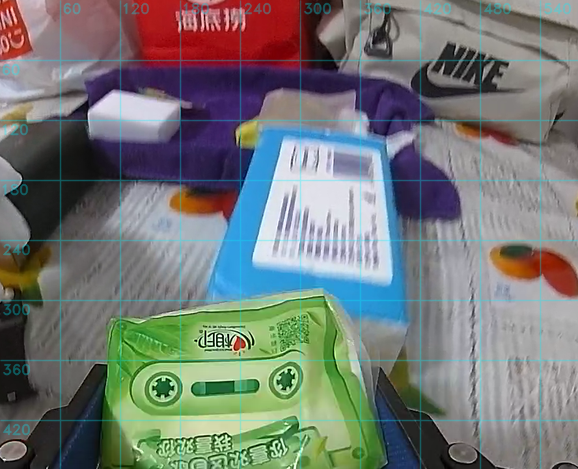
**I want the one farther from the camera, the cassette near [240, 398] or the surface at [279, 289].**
The surface at [279, 289].

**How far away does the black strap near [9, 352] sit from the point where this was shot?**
About 19 centimetres.

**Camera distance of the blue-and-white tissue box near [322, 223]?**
About 20 centimetres.

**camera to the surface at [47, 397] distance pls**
About 17 centimetres.

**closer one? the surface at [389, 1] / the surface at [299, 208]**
The surface at [299, 208].

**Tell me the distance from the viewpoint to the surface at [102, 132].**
About 35 centimetres.

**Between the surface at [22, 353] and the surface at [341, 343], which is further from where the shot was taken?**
The surface at [22, 353].

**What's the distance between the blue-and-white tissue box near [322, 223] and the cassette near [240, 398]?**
About 12 centimetres.

